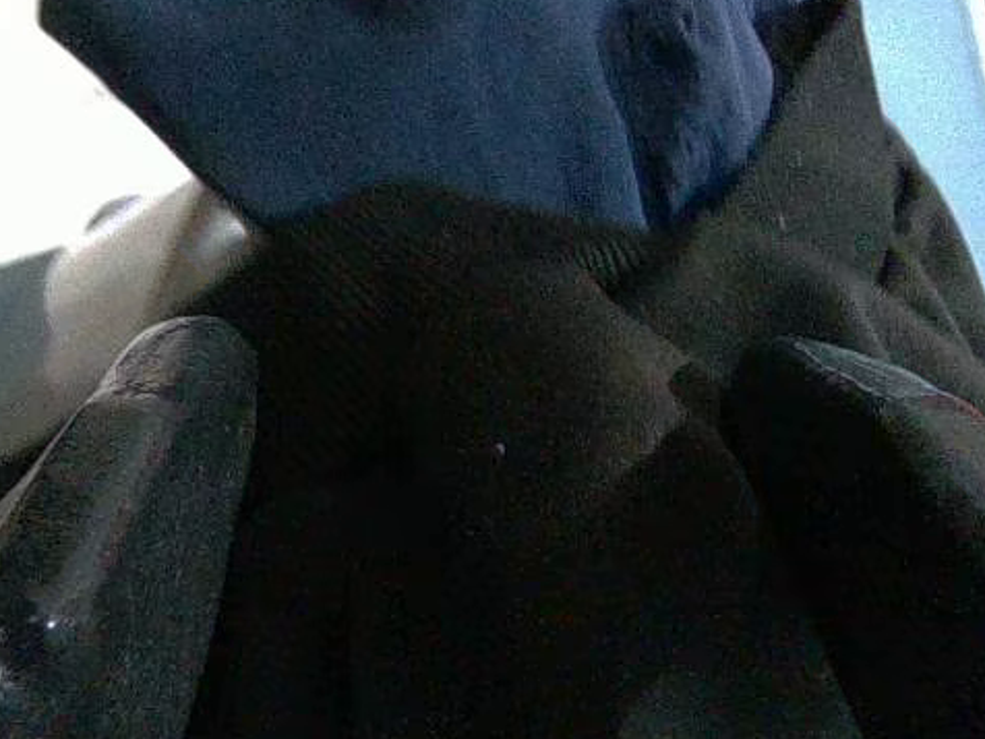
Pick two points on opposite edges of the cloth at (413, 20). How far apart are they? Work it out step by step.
True span ≈ 14.6 cm
Edge pixels: (42, 16), (747, 24)
Span in the image = √((747 − 42)² + (24 − 16)²) = 705 px
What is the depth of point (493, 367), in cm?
9.8
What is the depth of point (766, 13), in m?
0.22
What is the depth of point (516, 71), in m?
0.15
